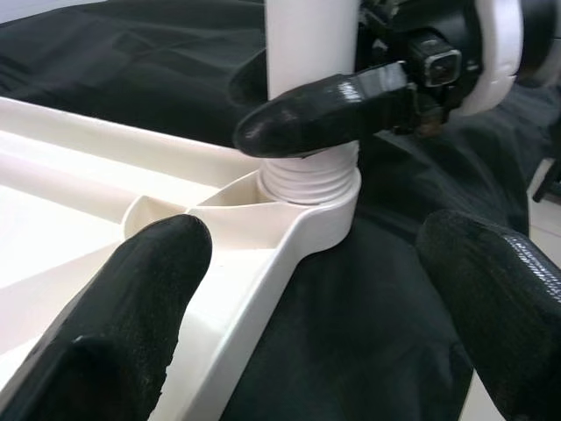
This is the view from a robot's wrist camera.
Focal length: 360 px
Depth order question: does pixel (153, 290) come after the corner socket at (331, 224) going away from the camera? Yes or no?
No
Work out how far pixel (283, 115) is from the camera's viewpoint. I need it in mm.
132 mm
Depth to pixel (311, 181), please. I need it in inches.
6.7 in
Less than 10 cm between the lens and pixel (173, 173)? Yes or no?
No
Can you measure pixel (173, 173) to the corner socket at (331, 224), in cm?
10.4 cm
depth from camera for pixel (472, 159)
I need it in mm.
259 mm
